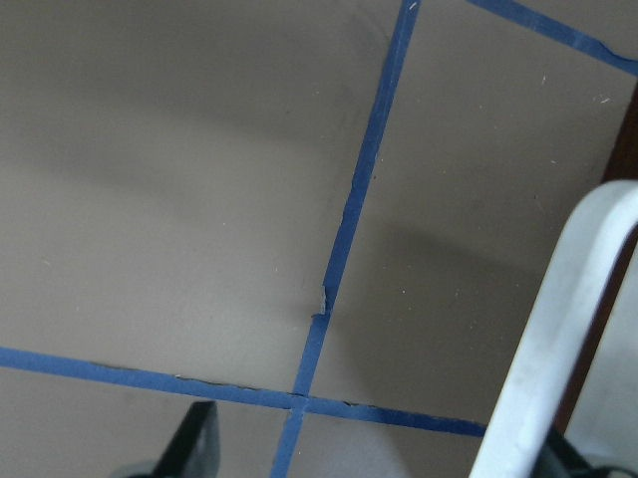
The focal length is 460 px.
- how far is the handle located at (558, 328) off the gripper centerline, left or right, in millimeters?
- Right: 66 mm.
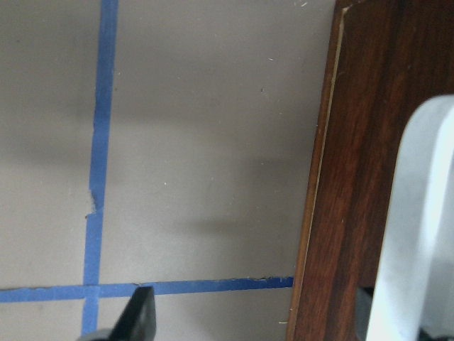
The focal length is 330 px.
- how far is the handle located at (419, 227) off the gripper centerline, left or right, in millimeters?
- Right: 47 mm.
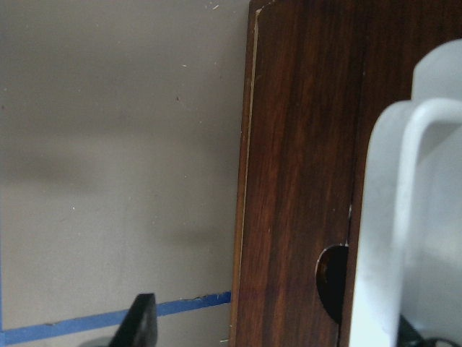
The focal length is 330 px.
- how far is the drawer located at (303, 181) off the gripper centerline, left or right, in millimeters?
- Right: 29 mm.
